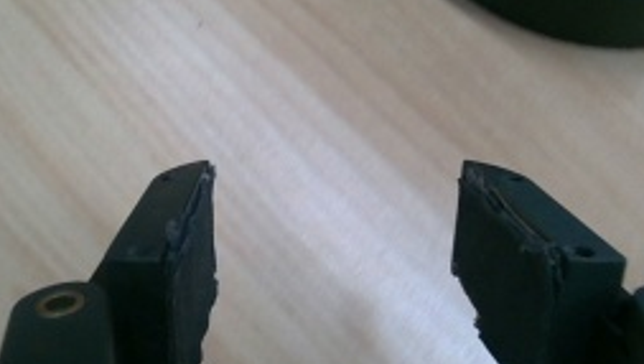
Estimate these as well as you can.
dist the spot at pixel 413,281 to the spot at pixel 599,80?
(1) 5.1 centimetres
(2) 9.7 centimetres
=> 2
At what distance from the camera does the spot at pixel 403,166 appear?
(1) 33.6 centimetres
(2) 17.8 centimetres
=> 2
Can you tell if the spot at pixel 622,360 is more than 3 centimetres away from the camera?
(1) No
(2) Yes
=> 2
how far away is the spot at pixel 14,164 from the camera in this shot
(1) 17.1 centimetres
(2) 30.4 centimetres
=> 1
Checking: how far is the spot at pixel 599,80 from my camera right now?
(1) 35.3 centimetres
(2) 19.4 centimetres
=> 2
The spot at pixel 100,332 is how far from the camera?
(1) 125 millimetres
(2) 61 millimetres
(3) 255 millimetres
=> 2
